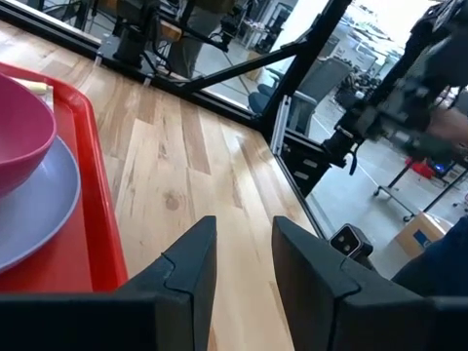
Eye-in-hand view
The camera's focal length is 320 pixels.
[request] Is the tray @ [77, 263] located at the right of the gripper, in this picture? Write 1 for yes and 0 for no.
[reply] 0
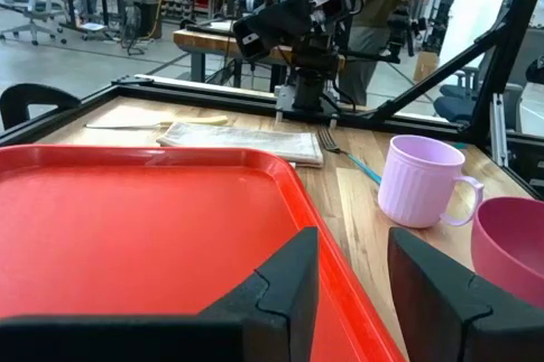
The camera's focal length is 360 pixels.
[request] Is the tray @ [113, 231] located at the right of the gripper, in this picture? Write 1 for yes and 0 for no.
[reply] 0
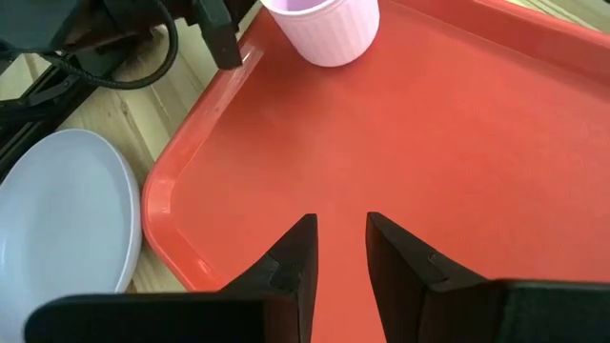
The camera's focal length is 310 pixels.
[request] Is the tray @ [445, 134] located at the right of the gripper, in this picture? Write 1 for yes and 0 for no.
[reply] 1
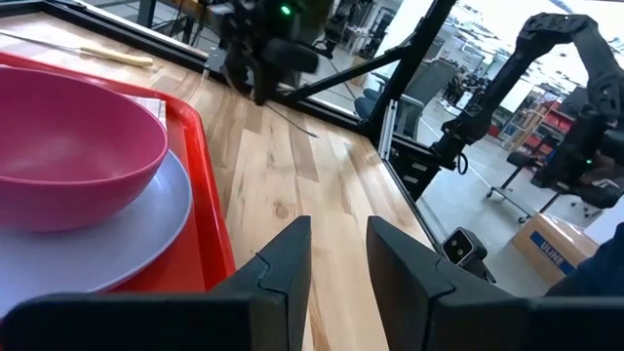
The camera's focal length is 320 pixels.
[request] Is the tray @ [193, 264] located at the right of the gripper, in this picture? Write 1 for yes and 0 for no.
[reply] 0
